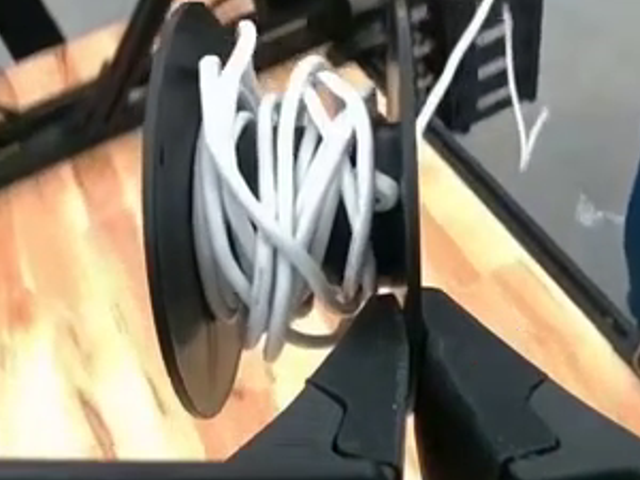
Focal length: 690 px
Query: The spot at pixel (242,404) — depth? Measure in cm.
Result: 43.9 cm
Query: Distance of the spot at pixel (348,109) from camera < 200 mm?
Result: yes
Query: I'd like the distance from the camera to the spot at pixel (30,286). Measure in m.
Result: 0.535 m
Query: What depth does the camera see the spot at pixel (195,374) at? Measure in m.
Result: 0.125 m
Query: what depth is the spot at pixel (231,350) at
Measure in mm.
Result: 138 mm
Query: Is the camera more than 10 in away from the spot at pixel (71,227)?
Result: yes
